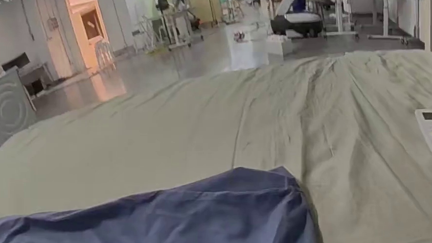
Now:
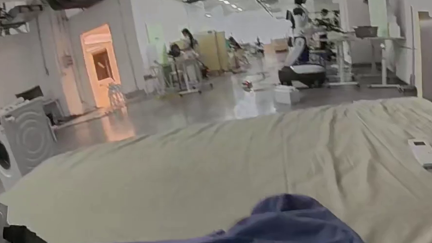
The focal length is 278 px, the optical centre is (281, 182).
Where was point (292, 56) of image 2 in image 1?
[285, 5]
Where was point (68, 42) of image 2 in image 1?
[53, 5]
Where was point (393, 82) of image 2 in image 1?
[395, 33]
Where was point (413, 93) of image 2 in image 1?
[420, 46]
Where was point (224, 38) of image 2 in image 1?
out of view
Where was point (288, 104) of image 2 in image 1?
[280, 55]
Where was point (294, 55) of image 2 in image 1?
[287, 3]
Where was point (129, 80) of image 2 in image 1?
[118, 37]
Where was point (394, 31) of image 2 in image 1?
out of view
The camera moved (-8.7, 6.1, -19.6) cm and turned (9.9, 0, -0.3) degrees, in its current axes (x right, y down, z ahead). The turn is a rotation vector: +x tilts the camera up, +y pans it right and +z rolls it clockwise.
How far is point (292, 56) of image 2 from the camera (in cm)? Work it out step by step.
In image 1: (285, 5)
Lens distortion: too large to triangulate
Depth by eye: about 390.7 cm
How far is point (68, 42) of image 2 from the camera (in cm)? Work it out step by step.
In image 1: (53, 5)
Lens distortion: too large to triangulate
Depth by eye: about 560.8 cm
